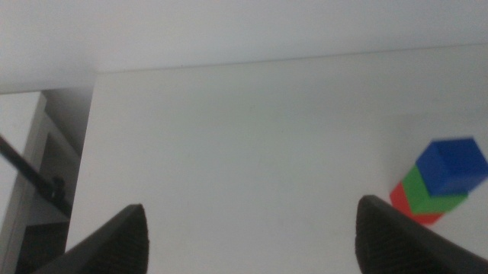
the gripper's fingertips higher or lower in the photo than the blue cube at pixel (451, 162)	lower
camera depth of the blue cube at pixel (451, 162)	38 cm
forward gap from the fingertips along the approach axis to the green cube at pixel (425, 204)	27 cm
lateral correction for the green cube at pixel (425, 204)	right
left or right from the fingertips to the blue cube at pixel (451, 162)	right
